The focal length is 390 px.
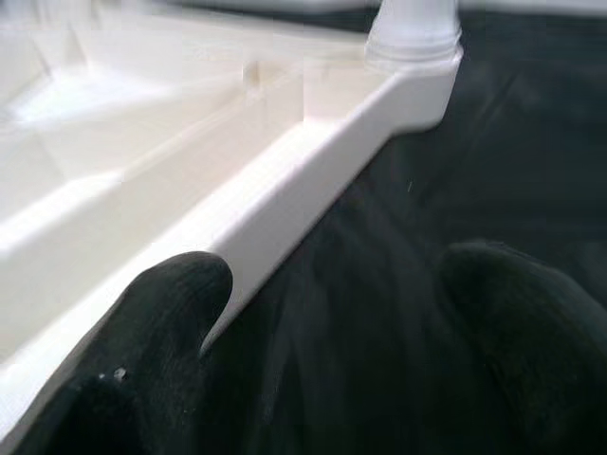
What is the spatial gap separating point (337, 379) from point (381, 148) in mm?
125

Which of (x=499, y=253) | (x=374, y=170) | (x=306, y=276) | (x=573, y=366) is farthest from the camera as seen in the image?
(x=374, y=170)

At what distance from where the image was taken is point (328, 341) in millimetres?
119

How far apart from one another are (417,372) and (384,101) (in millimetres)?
132

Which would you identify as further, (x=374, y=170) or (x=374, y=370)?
(x=374, y=170)

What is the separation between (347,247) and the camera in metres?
0.149

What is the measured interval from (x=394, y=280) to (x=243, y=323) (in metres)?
0.054

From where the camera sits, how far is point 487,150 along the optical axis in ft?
0.618

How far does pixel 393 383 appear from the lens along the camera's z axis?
105 millimetres

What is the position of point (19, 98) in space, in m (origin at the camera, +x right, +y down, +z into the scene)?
(-0.201, -0.088, 0.271)

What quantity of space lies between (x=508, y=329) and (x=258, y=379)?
73 mm

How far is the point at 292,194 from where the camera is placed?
0.445 ft

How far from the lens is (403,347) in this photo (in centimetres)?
11.3

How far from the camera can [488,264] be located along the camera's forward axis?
0.085 m

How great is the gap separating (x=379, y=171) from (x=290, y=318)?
9.3cm

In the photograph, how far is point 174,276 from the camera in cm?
7.6

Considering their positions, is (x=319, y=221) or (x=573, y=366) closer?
(x=573, y=366)

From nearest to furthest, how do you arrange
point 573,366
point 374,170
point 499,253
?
point 573,366
point 499,253
point 374,170

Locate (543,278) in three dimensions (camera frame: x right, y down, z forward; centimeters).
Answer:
(4.6, 1.1, 7.3)

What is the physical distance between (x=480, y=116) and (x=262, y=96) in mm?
127

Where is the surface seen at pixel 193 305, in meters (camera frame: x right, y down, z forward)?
(-0.022, 0.017, 0.077)

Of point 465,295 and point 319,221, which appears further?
point 319,221

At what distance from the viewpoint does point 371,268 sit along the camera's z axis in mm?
141
